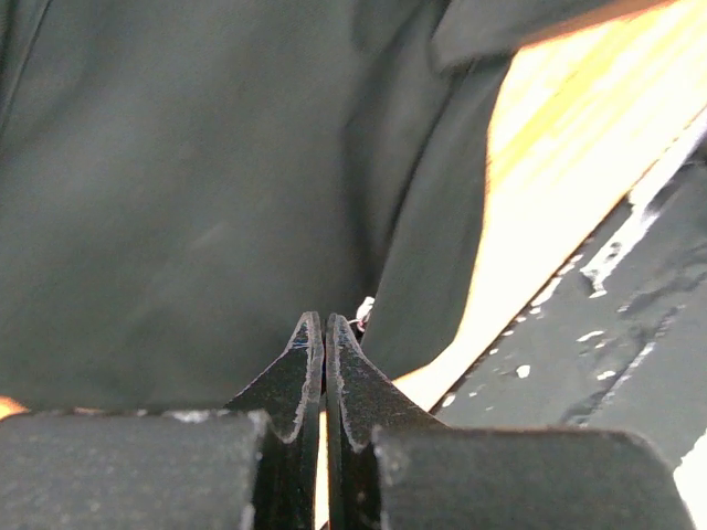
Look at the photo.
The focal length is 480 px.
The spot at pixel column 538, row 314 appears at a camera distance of 26.3cm.
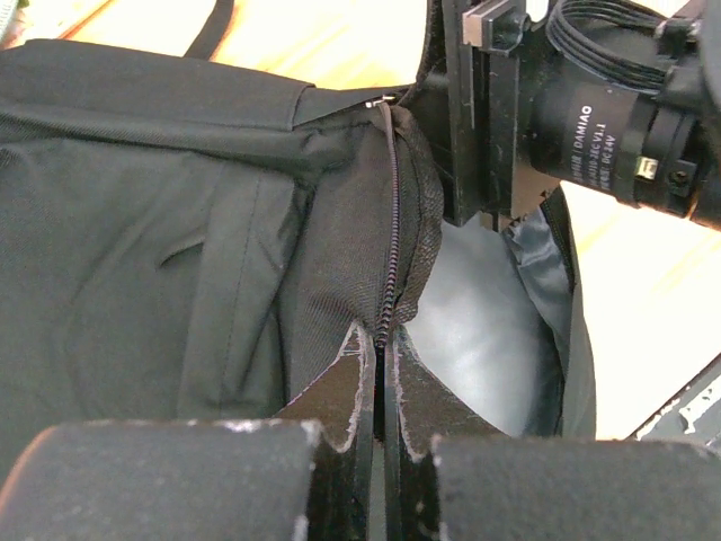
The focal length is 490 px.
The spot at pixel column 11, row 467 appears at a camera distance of 28.1cm.
